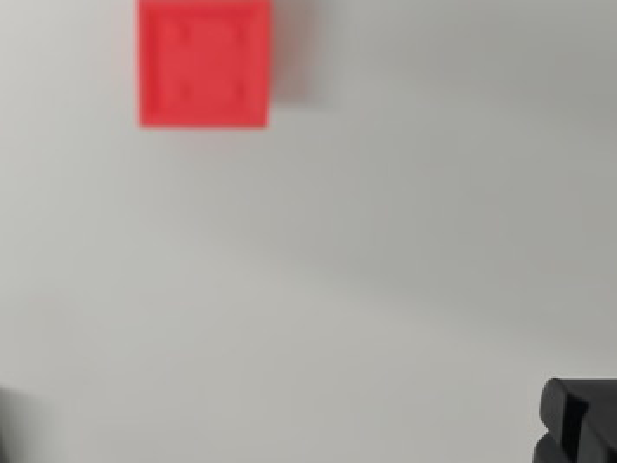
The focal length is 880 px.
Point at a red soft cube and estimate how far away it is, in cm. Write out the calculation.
Pixel: (203, 32)
Edge pixels: (139, 56), (269, 56)
Span in pixels = 269 - 139 = 130 px
Real span: about 5.3 cm
Depth = focal length * real span / span in pixels = 880 * 5.3 / 130 = 35.9 cm
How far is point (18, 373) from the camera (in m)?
0.453
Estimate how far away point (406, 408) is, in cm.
45.7
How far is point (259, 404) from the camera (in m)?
0.456
